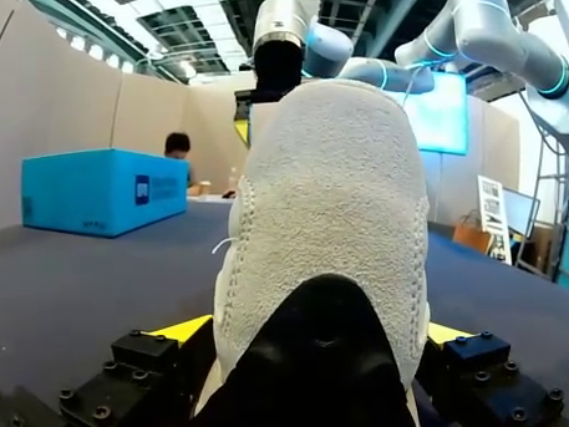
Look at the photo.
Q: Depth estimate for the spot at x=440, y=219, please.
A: Measured from the camera, the spot at x=440, y=219 is 6.4 feet away.
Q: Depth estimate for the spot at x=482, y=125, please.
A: Measured from the camera, the spot at x=482, y=125 is 6.4 feet away.
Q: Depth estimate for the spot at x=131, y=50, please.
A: Measured from the camera, the spot at x=131, y=50 is 13.4 feet away.
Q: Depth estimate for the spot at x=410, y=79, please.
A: Measured from the camera, the spot at x=410, y=79 is 2.1 feet away.
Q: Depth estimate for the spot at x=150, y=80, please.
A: Measured from the camera, the spot at x=150, y=80 is 7.0 feet away.
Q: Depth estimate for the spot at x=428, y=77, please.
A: Measured from the camera, the spot at x=428, y=77 is 2.1 feet away.
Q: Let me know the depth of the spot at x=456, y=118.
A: The z-distance from the camera to the spot at x=456, y=118 is 5.1 feet.
